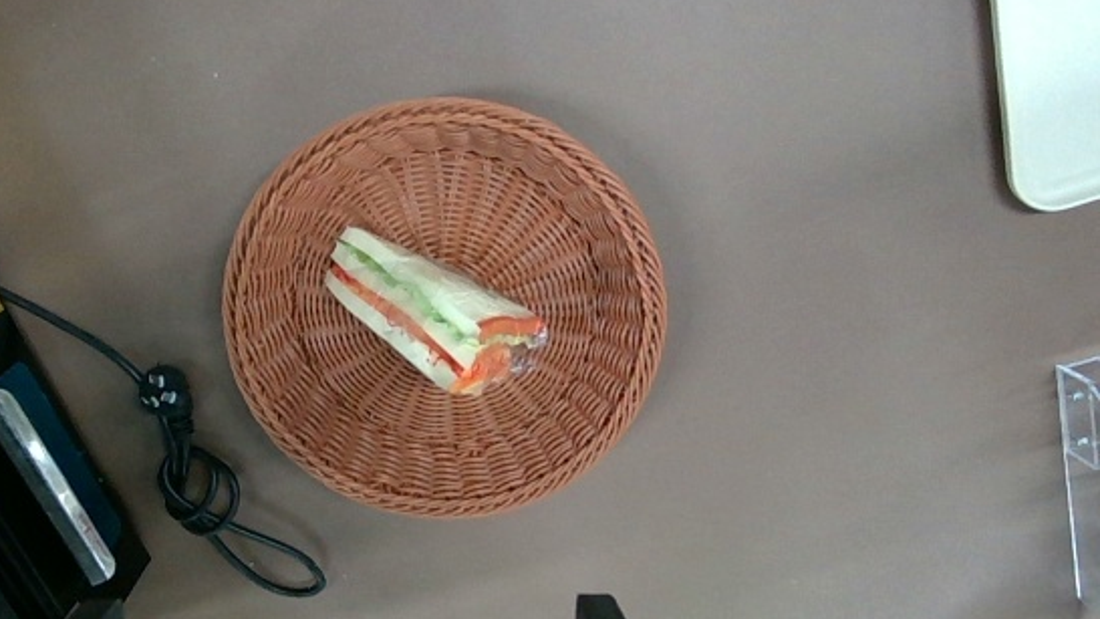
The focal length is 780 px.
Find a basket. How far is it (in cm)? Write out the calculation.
Location: (587, 214)
Edges: (222, 307), (665, 307)
Size in pixels = 665 − 222 = 443 px
Physical size ≈ 29.4 cm
Distance = focal length × physical size / size in pixels = 780 × 29.4 / 443 = 51.8 cm
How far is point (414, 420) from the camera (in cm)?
57.1
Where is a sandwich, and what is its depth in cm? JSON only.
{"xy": [432, 313], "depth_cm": 49.5}
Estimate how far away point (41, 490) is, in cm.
48.1
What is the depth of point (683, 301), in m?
0.561
